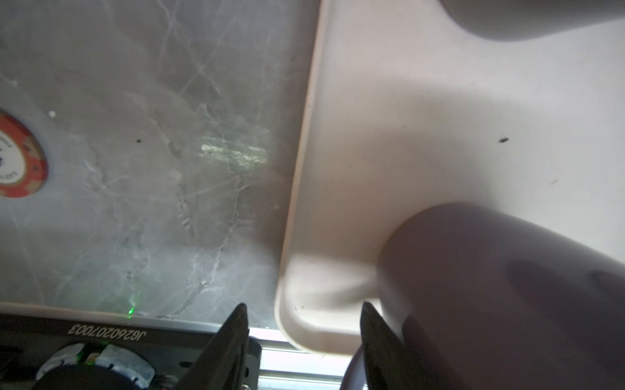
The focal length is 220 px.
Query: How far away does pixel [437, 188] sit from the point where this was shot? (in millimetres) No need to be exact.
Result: Around 111 millimetres
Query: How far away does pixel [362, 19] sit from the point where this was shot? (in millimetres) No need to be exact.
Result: Around 85 millimetres
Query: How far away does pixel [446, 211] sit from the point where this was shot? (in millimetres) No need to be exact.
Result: Around 111 millimetres
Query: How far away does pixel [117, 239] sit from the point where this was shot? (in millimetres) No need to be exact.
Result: Around 120 millimetres
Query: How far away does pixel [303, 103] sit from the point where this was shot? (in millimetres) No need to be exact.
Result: Around 98 millimetres
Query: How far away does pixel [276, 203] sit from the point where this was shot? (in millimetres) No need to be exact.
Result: Around 115 millimetres
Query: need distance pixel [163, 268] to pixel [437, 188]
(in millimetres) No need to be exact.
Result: Around 157 millimetres
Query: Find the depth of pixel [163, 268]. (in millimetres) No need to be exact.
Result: Around 128 millimetres
